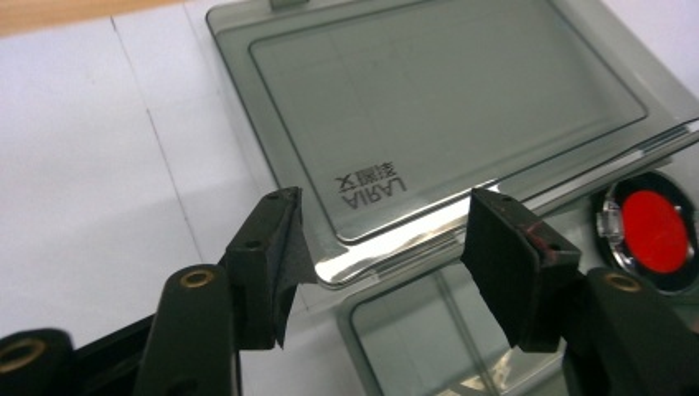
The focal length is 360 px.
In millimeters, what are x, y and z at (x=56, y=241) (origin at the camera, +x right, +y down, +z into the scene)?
(-110, 16, 132)

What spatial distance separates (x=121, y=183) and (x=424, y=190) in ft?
0.421

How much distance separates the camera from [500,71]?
7.63 inches

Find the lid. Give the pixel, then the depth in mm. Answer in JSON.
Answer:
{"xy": [427, 124], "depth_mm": 176}

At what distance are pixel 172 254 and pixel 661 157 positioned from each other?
204mm

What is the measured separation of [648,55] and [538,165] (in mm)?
123

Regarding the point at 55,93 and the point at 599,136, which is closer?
the point at 55,93

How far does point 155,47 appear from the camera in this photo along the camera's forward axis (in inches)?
6.31

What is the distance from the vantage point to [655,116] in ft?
0.684

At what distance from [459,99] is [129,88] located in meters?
0.154

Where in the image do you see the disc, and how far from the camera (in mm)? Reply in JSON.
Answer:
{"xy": [655, 230], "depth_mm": 172}

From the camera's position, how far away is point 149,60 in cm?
15.8

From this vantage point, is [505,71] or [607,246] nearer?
[607,246]

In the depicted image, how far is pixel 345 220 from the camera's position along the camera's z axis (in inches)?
6.10

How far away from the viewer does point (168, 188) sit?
0.145 metres

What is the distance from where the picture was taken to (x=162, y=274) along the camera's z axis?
0.448 ft

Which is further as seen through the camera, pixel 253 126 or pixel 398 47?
pixel 398 47

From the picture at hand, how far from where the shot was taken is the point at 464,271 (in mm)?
159

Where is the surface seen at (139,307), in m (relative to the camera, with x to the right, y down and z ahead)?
(-0.078, 0.040, 0.132)
